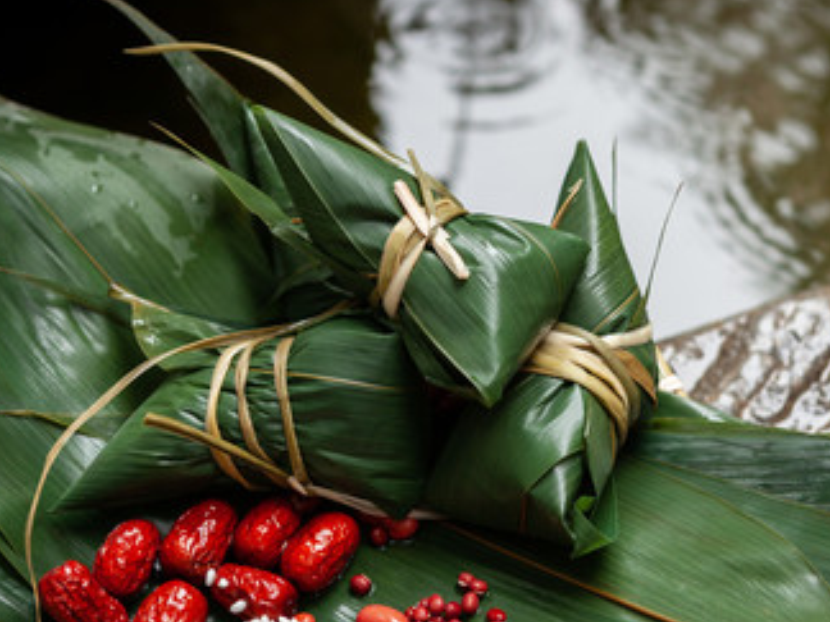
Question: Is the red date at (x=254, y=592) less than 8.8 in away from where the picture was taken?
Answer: No

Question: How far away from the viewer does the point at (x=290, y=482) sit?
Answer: 55.8 cm

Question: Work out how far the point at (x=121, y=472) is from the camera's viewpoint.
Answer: 55.6 cm

